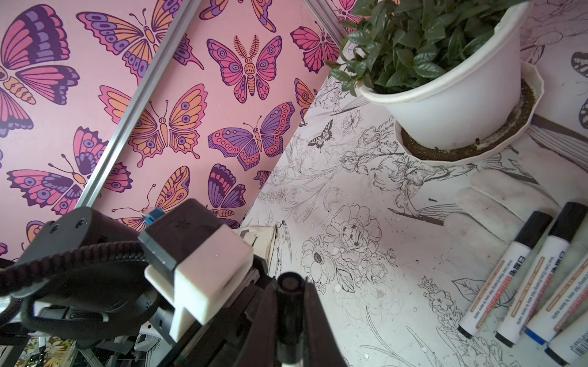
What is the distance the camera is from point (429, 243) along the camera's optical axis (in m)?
0.274

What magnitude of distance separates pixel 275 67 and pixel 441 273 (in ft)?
2.025

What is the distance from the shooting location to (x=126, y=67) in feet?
1.619

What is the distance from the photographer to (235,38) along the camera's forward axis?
564 millimetres

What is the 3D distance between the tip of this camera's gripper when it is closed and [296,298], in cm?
1.5

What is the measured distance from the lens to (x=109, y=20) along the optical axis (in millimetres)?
456

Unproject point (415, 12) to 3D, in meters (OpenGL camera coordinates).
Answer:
(0.122, 0.150, -0.198)

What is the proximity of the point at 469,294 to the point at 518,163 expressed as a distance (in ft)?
0.499

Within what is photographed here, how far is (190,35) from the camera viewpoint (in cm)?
52.1

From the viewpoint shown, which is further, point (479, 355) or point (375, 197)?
point (375, 197)

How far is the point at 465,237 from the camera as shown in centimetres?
24.5

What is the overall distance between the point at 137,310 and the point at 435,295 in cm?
31.1

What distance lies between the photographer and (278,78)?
64.9 centimetres

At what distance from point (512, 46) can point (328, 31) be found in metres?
0.564

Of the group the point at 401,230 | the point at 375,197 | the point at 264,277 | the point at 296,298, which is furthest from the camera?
the point at 375,197

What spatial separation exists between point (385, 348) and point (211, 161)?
0.591 metres

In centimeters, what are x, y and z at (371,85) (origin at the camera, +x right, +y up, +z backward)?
(10.3, 11.0, -25.7)

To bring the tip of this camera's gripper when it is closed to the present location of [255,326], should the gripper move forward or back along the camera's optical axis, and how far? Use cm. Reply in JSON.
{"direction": "back", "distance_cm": 2.5}

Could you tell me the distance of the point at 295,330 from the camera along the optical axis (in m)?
0.086

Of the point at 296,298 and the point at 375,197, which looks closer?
the point at 296,298

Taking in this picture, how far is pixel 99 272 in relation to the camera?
0.437ft

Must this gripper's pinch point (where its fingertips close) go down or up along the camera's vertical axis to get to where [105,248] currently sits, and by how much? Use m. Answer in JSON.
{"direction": "up", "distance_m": 0.018}

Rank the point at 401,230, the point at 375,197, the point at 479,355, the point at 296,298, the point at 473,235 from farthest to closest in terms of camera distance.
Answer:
the point at 375,197 → the point at 401,230 → the point at 473,235 → the point at 479,355 → the point at 296,298

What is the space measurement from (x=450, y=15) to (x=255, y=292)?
279 mm

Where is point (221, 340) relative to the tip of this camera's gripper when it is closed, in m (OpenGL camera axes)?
(-0.043, -0.044, -0.035)

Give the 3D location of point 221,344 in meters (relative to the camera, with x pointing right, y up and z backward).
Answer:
(-0.042, -0.097, -0.130)

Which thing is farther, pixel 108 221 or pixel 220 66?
pixel 220 66
